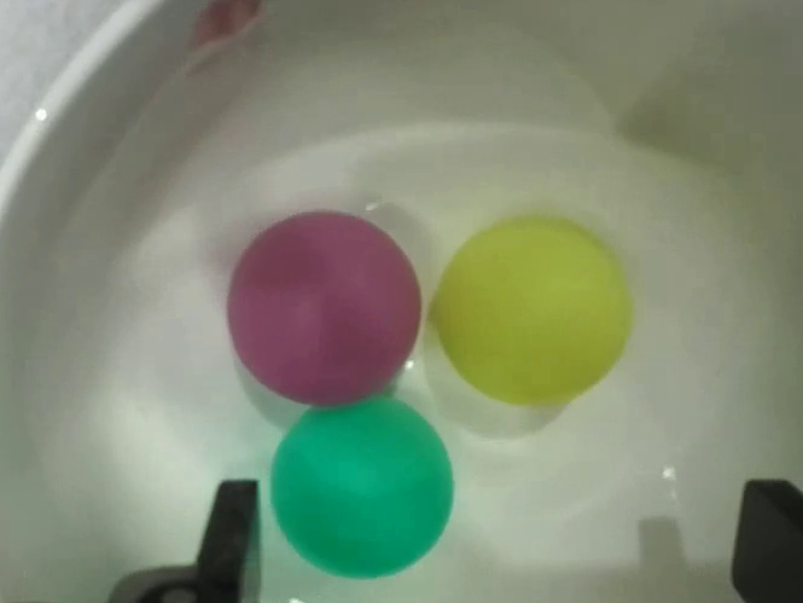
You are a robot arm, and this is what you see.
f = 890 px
Q: What's the 3D distance the pink ball @ 326,289 to the yellow ball @ 530,305, in cm? No need to be exact. Return JSON.
A: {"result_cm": 4}
Q: Would the pink ball @ 326,289 go between two walls 2 cm apart? Return JSON.
A: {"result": false}
Q: What's the depth to the yellow ball @ 530,305, in cm? No need to be exact. Return JSON.
A: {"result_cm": 18}
Q: Planning a pinch grasp on the yellow ball @ 530,305: how wide is it, in cm? No need to be exact. Return JSON.
A: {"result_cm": 4}
